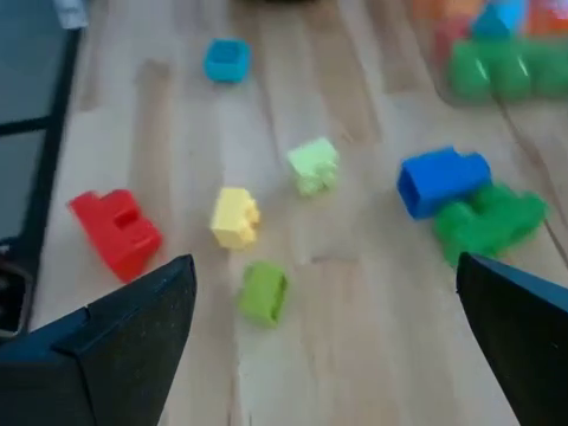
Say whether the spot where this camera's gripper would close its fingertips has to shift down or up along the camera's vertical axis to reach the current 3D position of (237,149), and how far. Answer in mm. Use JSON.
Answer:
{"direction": "up", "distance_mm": 70}

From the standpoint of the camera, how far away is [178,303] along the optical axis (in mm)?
93

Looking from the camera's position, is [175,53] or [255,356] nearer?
[255,356]

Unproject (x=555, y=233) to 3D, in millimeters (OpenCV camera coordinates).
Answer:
(188, 14, 256)

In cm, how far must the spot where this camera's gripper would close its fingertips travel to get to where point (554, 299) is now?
5.2

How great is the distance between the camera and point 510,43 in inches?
11.61

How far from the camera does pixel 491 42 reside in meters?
0.30

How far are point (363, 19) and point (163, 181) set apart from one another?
0.836 feet

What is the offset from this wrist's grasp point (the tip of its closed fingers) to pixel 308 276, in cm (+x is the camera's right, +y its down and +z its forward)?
(0.1, 2.5, 15.4)

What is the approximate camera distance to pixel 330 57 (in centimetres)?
36.2

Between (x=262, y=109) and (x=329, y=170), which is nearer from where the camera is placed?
(x=329, y=170)

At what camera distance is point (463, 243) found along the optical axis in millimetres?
228

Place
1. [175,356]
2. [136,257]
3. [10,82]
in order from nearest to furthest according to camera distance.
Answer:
[175,356] → [136,257] → [10,82]

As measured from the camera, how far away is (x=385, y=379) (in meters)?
0.23

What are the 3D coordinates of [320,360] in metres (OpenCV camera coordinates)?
(0.022, 0.090, 0.236)

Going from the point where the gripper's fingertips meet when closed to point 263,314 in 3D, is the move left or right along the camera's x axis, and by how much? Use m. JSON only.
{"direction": "left", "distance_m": 0.027}

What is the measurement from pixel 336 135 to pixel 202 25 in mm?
204

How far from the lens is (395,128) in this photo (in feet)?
1.03

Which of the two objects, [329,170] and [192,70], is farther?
[192,70]

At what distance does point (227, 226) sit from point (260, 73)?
17.6 centimetres

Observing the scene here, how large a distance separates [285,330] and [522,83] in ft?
0.87

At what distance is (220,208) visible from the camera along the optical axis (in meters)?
0.26

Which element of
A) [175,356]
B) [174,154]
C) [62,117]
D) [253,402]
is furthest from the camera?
[62,117]

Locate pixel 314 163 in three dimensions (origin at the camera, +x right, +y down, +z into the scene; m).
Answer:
(0.021, -0.034, 0.268)

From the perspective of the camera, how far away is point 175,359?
93 millimetres

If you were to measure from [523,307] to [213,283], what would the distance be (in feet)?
0.71

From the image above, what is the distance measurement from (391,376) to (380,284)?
0.187 ft
